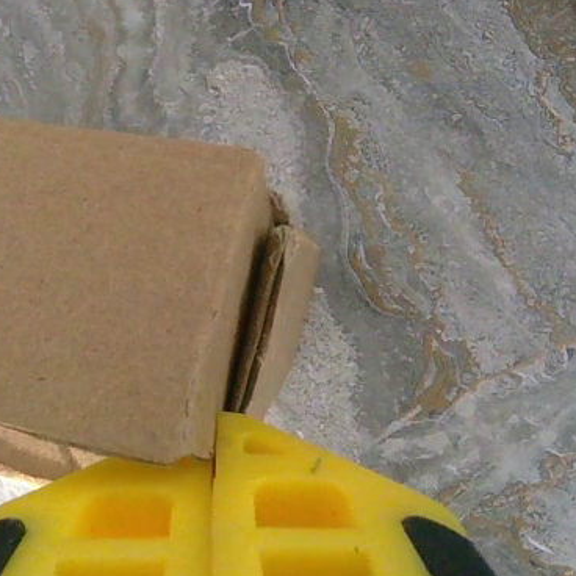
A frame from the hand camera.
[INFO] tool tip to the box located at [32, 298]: 3.7 centimetres
